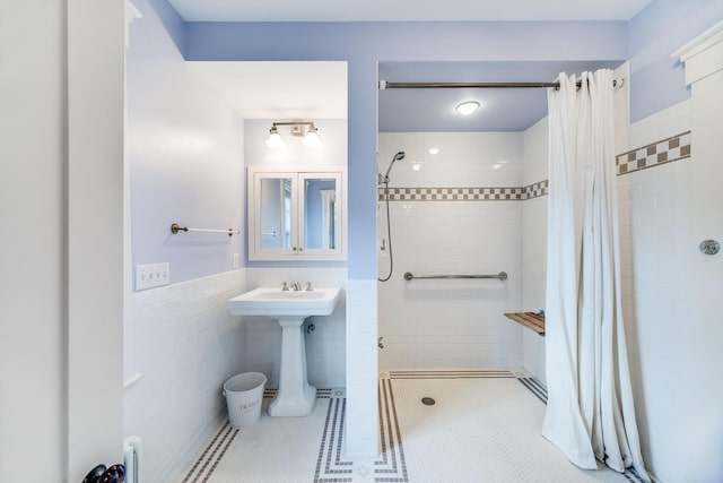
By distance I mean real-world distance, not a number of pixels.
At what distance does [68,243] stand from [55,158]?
117mm

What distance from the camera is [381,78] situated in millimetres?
1770

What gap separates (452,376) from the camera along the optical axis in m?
2.48

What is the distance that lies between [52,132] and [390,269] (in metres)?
2.33

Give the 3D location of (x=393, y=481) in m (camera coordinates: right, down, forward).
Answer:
(0.16, 1.22, 1.45)

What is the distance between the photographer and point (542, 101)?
2.04m

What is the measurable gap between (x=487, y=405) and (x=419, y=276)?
3.58 feet

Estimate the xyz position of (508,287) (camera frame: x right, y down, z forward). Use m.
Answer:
(1.35, 0.42, 2.59)

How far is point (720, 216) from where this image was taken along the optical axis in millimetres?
1172

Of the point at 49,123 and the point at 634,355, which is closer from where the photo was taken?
the point at 49,123

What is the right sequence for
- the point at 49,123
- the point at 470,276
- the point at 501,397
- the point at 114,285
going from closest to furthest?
the point at 49,123 < the point at 114,285 < the point at 501,397 < the point at 470,276

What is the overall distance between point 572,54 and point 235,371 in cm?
304

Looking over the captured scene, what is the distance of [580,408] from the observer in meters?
1.57

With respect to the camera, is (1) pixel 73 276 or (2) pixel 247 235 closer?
(1) pixel 73 276

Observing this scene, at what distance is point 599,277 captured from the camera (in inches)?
60.1

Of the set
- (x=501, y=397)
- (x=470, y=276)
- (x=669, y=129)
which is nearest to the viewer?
(x=669, y=129)

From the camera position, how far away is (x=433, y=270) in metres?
2.60

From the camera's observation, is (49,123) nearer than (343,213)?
Yes

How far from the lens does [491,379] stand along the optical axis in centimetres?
242

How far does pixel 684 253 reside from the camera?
1.31m

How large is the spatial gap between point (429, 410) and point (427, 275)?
1070mm

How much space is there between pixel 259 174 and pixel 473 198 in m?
1.90

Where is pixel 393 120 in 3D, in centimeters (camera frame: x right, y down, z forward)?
(27, -100, 234)
